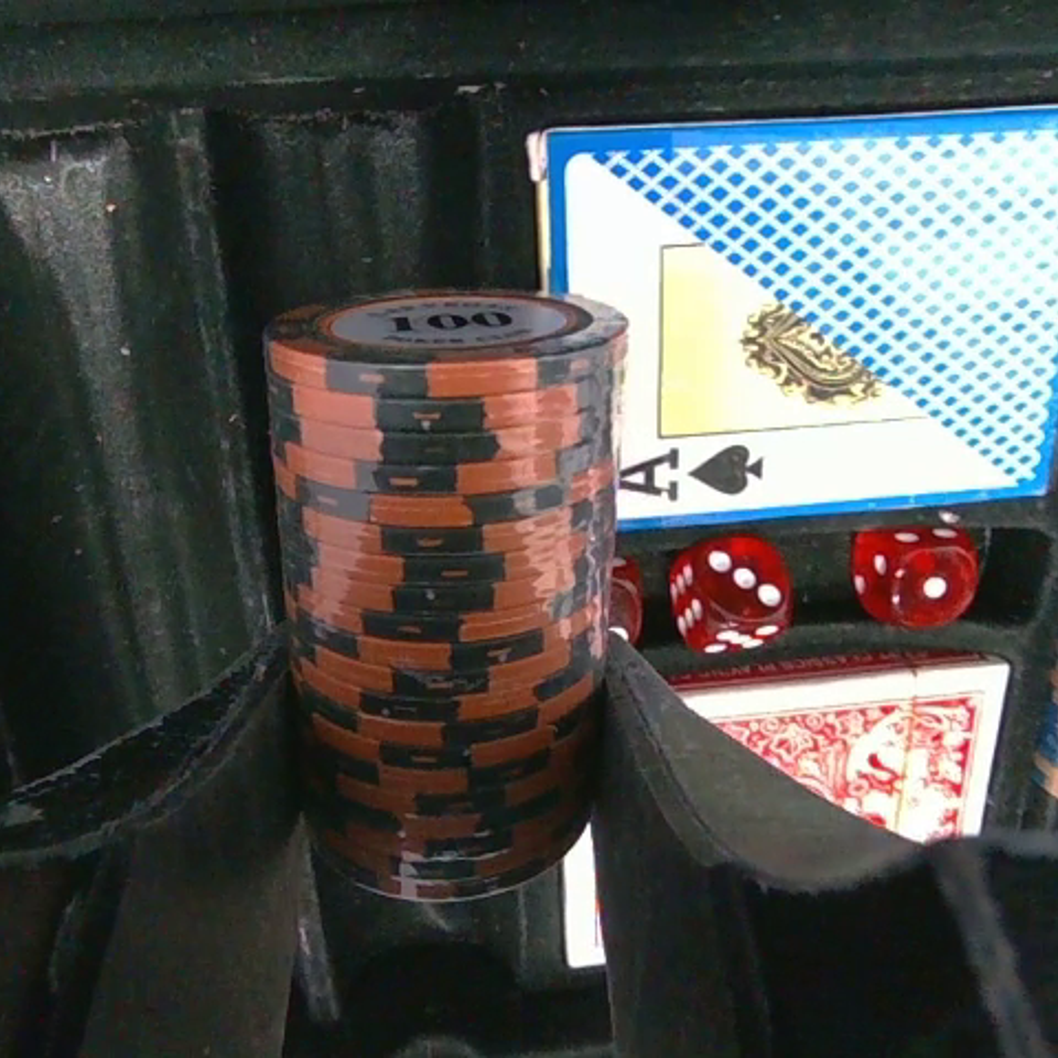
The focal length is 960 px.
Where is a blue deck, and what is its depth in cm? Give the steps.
Location: (871, 289)
Opposite edges: (821, 118), (840, 514)
Span in the image = √((840 - 821)² + (514 - 118)²) = 396 px
True span ≈ 6.5 cm
Distance from the camera = focal length · true span / span in the image = 960 · 6.5 / 396 = 15.8 cm
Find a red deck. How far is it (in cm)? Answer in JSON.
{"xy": [871, 739], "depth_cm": 19.0}
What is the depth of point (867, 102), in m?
0.146
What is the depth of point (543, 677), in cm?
10.5
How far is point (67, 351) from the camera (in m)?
0.160
